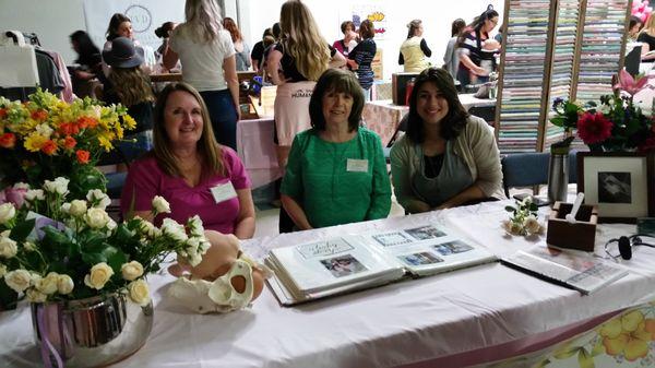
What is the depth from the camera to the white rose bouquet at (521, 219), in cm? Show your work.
Edge pixels: (502, 226), (544, 226)
Real size parallel to the image plane ≈ 13.2 cm
Size in pixels = 544 − 502 = 42 px
Focal length ≈ 510 px
Distance = focal length × real size / size in pixels = 510 × 13.2 / 42 = 160.3 cm
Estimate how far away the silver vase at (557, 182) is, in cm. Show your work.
Edge pixels: (554, 153), (553, 204)
Real size parallel to the image plane ≈ 17.8 cm
Size in pixels = √((554 − 553)² + (204 − 153)²) = 51 px
Distance = focal length × real size / size in pixels = 510 × 17.8 / 51 = 178.0 cm
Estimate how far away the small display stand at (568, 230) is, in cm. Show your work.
Edge pixels: (546, 227), (596, 227)
Real size parallel to the image plane ≈ 14.3 cm
Size in pixels = 596 − 546 = 50 px
Distance = focal length × real size / size in pixels = 510 × 14.3 / 50 = 145.9 cm
